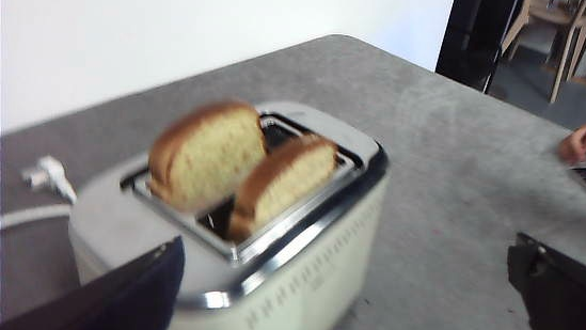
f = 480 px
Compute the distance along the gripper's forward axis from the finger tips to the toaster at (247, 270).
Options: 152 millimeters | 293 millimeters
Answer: 152 millimeters
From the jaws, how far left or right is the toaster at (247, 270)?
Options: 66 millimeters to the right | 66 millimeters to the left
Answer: 66 millimeters to the left
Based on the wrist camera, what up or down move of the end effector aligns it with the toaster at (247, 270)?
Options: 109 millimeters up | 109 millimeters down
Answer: 109 millimeters down
